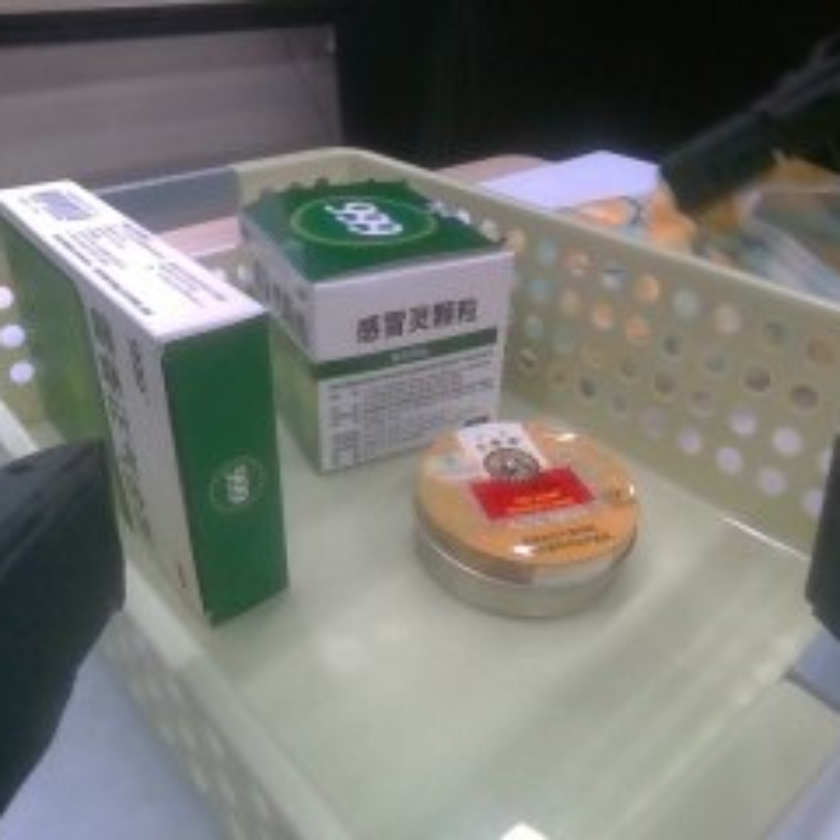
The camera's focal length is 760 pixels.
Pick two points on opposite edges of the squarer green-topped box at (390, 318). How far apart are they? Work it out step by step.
Real span ≈ 11.2 cm
Opposite edges: (364, 182), (416, 446)
Span in pixels = √((416 − 364)² + (446 − 182)²) = 269 px
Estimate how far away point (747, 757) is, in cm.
10.0
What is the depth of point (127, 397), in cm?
20.4
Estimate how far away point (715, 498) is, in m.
0.266
